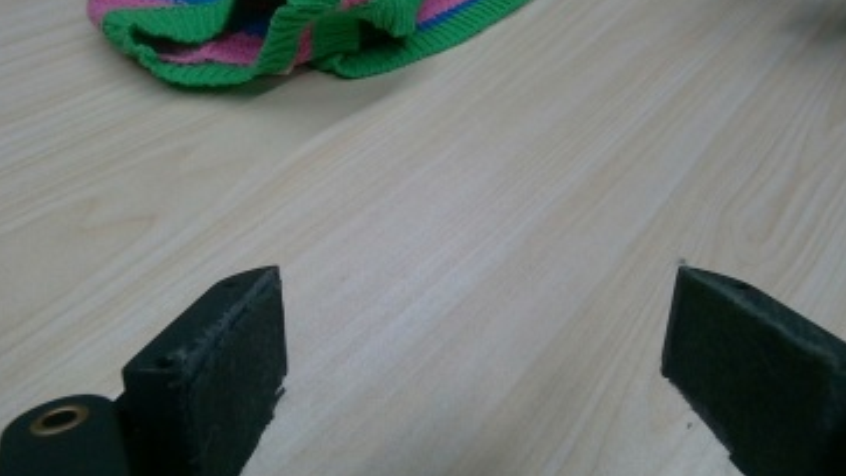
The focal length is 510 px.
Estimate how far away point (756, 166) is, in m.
0.222
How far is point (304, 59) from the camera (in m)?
0.225
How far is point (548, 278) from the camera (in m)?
0.177
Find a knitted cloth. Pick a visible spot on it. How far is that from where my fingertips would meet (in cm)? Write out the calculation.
Where the fingertips would meet: at (474, 297), depth ≈ 11.4 cm
Knitted cloth: at (213, 36), depth ≈ 22.8 cm
Forward = object depth − fingertip depth = 22.8 − 11.4 = 11.4 cm
Right of the fingertips ≈ -10.9 cm
Down from the fingertips ≈ -11.1 cm
Distance = √(forward² + right² + down²) = √(11.4² + (-10.9)² + (-11.1)²) = 19.3 cm
